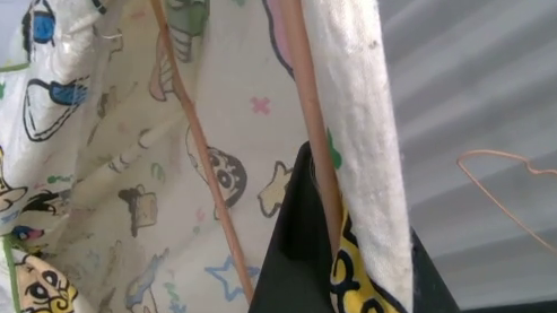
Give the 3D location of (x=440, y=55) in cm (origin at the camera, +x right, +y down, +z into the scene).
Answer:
(56.3, -35.1, 124.3)

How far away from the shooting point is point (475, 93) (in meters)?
1.17

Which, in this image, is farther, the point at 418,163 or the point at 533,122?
the point at 418,163

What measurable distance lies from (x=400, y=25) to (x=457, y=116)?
1.322ft

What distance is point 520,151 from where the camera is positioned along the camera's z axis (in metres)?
1.07

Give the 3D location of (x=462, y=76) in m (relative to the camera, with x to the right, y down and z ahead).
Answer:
(0.619, -0.270, 1.194)

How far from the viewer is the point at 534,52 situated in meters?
1.04

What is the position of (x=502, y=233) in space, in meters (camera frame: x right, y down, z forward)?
(0.706, 0.243, 1.106)

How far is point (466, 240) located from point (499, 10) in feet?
2.45

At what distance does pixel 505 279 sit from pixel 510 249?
10.1cm

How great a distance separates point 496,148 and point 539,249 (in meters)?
0.33

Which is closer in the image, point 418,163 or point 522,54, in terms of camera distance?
point 522,54

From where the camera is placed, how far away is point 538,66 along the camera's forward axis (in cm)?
103.3

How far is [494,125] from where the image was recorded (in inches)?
44.16

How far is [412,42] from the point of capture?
4.291ft

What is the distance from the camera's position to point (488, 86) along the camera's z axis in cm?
113.6

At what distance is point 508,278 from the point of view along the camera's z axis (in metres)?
1.10

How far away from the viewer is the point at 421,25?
4.188 ft

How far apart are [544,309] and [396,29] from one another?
1.06m

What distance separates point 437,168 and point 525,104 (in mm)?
342
